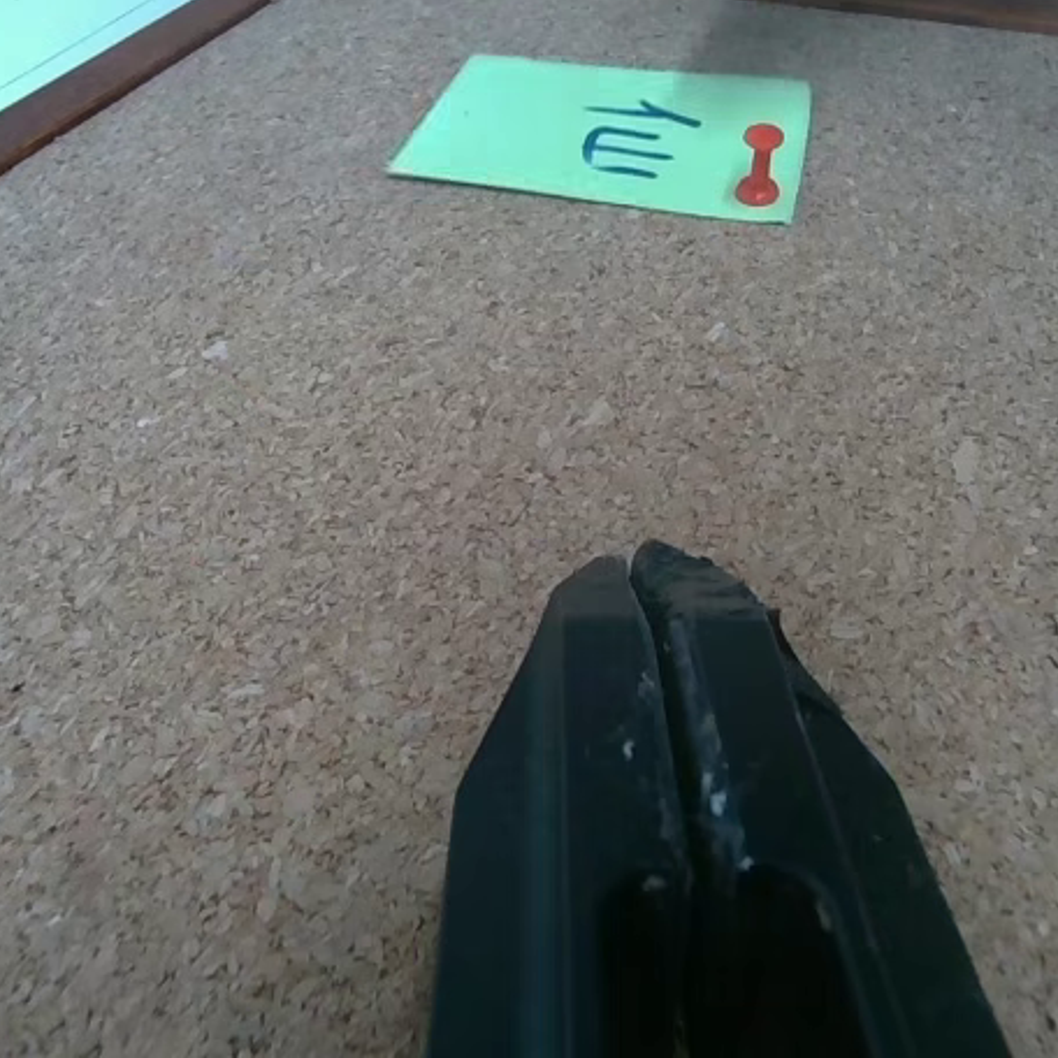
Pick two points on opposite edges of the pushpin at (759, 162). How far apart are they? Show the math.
Real size ≈ 1.4 cm
Edges: (757, 205), (761, 124)
Size in pixels = √((761 − 757)² + (205 − 124)²) = 81 px
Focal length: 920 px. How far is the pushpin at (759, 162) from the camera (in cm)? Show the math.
Distance from the camera = focal length × real size ÷ size in pixels = 920 × 1.4 ÷ 81 = 15.9 cm
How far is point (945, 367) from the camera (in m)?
0.13
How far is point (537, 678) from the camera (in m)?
0.08
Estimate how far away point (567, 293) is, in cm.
14.6
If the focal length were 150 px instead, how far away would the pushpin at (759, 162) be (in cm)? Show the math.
Distance from the camera = focal length × real size ÷ size in pixels = 150 × 1.4 ÷ 81 = 2.6 cm
